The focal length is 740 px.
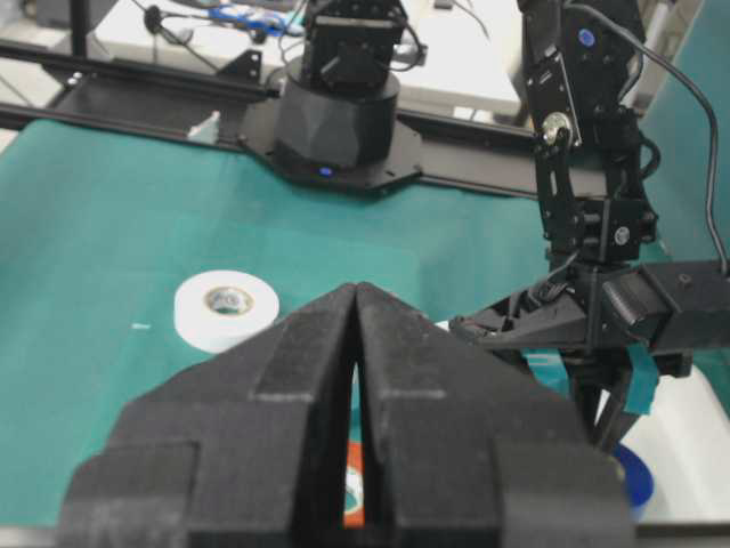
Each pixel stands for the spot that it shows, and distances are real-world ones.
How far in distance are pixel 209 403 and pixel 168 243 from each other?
57.9 cm

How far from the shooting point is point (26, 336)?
536 mm

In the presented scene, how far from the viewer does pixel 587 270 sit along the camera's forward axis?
40.0 centimetres

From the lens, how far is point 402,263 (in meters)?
0.683

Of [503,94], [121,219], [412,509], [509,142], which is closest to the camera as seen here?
[412,509]

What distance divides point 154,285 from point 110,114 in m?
0.328

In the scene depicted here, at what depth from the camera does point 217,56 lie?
3.615 ft

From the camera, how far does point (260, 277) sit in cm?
63.3

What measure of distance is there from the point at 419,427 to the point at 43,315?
0.527m

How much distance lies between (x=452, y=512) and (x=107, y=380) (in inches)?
18.84

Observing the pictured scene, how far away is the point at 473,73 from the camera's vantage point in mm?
1329

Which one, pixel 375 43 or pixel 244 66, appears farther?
pixel 244 66

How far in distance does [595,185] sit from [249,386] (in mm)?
377

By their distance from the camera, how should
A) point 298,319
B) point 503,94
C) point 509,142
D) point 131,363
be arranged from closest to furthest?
point 298,319 → point 131,363 → point 509,142 → point 503,94

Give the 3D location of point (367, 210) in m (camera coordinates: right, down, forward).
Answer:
(0.008, -0.075, 0.753)

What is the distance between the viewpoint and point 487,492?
78 millimetres

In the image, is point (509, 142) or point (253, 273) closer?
point (253, 273)

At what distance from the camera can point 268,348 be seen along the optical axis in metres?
0.115

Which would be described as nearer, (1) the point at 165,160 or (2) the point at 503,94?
(1) the point at 165,160

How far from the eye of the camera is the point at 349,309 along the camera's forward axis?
0.140m

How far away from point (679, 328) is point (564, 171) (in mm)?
122

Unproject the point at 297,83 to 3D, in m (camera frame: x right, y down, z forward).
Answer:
(-0.064, -0.204, 0.753)

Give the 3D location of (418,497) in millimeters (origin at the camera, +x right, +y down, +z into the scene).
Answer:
(6, 22, 77)
